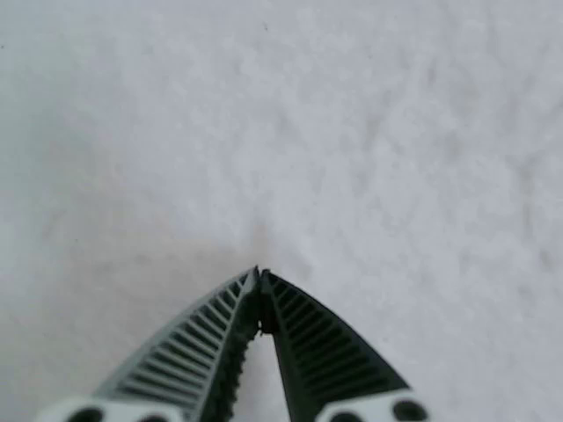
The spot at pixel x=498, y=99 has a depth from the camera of 14.4 centimetres.
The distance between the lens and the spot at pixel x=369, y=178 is 14.9 centimetres.
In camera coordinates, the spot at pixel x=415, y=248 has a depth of 14.3 centimetres.
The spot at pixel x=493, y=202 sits 14.1 centimetres from the camera.
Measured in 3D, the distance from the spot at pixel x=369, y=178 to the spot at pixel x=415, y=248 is 3.0 centimetres.
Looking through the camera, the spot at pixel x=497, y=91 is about 14.5 centimetres away.
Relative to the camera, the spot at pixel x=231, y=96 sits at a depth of 16.0 centimetres.
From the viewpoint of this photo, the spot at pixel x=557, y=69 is 14.1 centimetres away.
